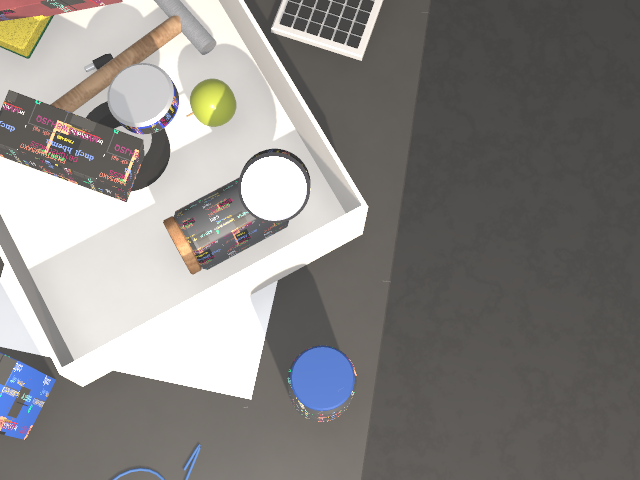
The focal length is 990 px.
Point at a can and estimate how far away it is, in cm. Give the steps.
Position in the image: (274, 186)
Edges: (274, 149), (274, 222)
Span in pixels = 222 - 149 = 73 px
True span: about 8.6 cm
Distance = focal length * true span / span in pixels = 990 * 8.6 / 73 = 116.6 cm
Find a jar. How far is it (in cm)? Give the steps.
Position in the image: (216, 228)
Edges: (210, 193), (241, 251)
Span in pixels = sqrt((241 - 210)^2 + (251 - 193)^2) = 66 px
True span: about 8.1 cm
Distance = focal length * true span / span in pixels = 990 * 8.1 / 66 = 121.5 cm
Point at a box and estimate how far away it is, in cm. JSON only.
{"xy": [69, 146], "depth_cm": 114.0}
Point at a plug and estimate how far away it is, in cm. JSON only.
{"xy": [98, 62], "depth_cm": 131.7}
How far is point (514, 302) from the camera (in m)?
2.161
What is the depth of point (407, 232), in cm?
219.9
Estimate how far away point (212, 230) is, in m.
1.188
